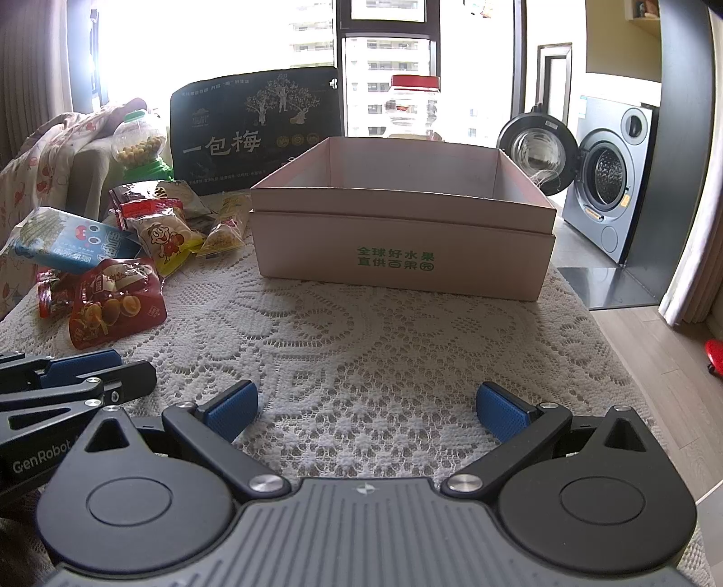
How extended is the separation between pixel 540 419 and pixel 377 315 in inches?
5.14

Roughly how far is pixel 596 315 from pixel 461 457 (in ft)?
3.938

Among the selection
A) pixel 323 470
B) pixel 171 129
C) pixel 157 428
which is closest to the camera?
pixel 157 428

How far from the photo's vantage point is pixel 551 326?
18.7 cm

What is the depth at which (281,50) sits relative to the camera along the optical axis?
1.842 metres

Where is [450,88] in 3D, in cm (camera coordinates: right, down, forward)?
(62.5, -160.0, 205.3)

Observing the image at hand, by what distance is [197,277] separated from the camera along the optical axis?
240 millimetres

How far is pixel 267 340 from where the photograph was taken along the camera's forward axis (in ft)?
0.603

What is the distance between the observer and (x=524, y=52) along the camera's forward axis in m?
1.741

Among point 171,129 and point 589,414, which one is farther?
point 171,129

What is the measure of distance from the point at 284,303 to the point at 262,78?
34.0 cm

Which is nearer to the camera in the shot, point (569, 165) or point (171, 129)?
point (171, 129)

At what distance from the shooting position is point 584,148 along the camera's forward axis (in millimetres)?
1423

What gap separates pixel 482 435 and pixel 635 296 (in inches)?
58.36

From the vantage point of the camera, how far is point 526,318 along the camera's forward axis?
7.62 inches

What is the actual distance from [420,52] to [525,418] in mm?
2589

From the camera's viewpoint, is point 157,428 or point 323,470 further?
point 323,470

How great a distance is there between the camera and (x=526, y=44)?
170.6cm

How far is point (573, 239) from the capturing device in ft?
5.042

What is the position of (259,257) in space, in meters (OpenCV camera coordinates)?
(-0.074, -0.033, 0.227)

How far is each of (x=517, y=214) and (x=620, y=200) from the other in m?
1.625

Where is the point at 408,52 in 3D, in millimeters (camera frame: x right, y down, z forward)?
(307, -1798, 1882)

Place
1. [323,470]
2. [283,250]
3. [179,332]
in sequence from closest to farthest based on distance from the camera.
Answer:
[323,470] < [179,332] < [283,250]
